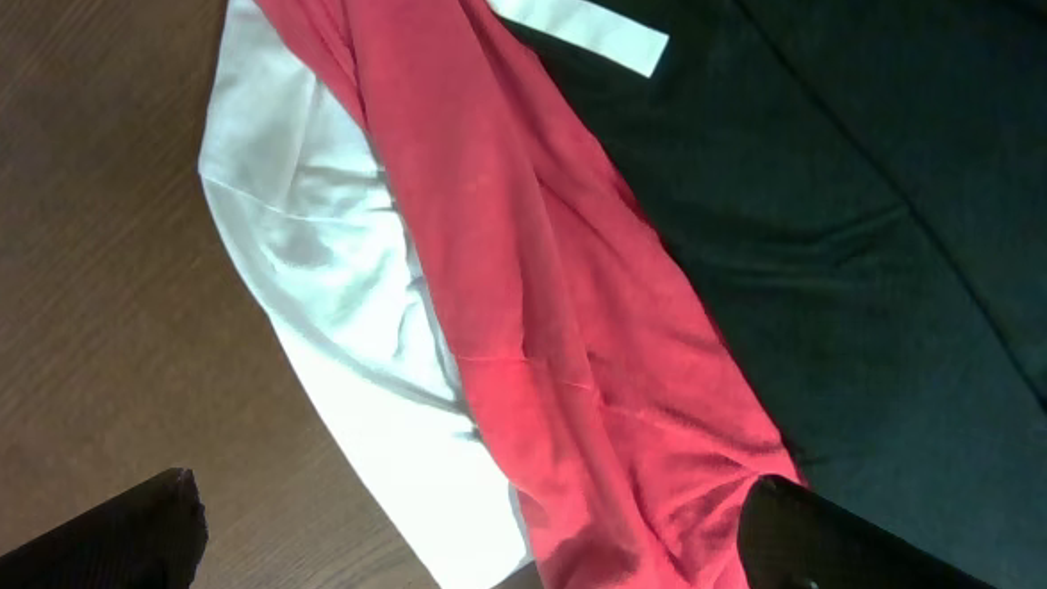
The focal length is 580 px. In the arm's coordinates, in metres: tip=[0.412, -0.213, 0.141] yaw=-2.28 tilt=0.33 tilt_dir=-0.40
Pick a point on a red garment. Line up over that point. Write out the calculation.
Red garment: at (628, 432)
Where the gripper would land: (507, 342)
Gap right in the picture: about 0.048 m
Gap up in the picture: about -0.036 m
Picture right, in the arm's axes = (cos(yaw), sin(yaw)) = (cos(-2.28), sin(-2.28)) = (-0.651, -0.759)
Picture up, in the arm's axes = (-sin(yaw), cos(yaw)) = (0.759, -0.651)
Move = gap right * picture right + gap up * picture up = 0.048 * (-0.651, -0.759) + (-0.036) * (0.759, -0.651) = (-0.059, -0.013) m
New position = tip + move = (0.412, -0.213) + (-0.059, -0.013) = (0.353, -0.226) m
Distance to move = sqrt((-0.059)^2 + (-0.013)^2) = 0.060 m
Lined up before moving (within 0.02 m)? 0.060 >= 0.02, so no
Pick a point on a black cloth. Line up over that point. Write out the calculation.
Black cloth: at (823, 141)
Where the gripper would land: (507, 342)
Gap right in the picture: about 0.108 m
Gap up in the picture: about 0.073 m
Picture right, in the arm's axes = (cos(yaw), sin(yaw)) = (cos(-2.28), sin(-2.28)) = (-0.651, -0.759)
Picture up, in the arm's axes = (-sin(yaw), cos(yaw)) = (0.759, -0.651)
Move = gap right * picture right + gap up * picture up = 0.108 * (-0.651, -0.759) + 0.073 * (0.759, -0.651) = (-0.015, -0.129) m
New position = tip + move = (0.412, -0.213) + (-0.015, -0.129) = (0.397, -0.342) m
Distance to move = sqrt((-0.015)^2 + (-0.129)^2) = 0.130 m
Lined up before moving (within 0.02 m)? 0.130 >= 0.02, so no
